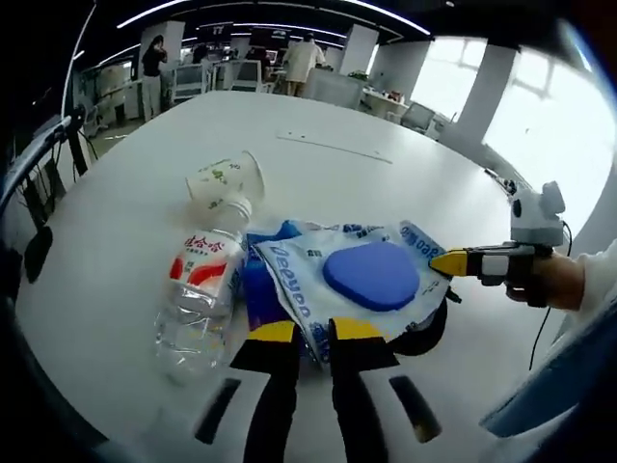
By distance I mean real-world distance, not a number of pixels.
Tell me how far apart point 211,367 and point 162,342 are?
5.0 centimetres

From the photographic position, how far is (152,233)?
0.613 ft

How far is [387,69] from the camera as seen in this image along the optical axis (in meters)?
4.158

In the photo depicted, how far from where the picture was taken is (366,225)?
0.913ft

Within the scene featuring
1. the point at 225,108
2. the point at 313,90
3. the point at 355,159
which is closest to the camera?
the point at 355,159

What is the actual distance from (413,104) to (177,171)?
3.258 meters

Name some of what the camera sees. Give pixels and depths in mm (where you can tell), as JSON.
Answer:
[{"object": "white table", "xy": [125, 222]}, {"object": "red-and-white label", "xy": [204, 258], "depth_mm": 127}]

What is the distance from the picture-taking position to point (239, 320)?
155 millimetres

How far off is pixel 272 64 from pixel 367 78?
176.1 centimetres

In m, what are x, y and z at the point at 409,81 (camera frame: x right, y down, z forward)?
(2.150, -3.369, 3.357)

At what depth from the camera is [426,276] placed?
195mm

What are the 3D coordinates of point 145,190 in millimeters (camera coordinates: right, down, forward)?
(-261, -60, 228)

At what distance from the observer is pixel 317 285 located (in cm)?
14.6

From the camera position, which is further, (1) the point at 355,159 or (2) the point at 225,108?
(2) the point at 225,108

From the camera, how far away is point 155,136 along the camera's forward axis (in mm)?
353

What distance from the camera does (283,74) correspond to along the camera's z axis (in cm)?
213.2

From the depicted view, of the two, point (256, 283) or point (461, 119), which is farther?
point (461, 119)

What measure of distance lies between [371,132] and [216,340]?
719 mm
